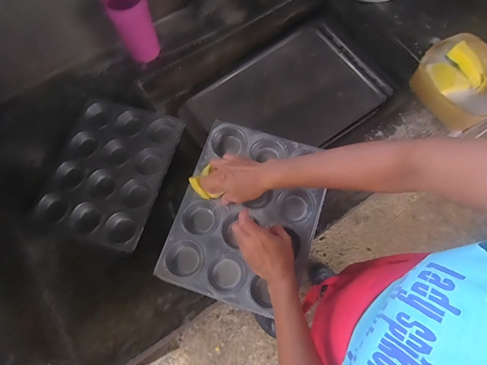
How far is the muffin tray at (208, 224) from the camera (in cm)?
53.2
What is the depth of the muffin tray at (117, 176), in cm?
64.6
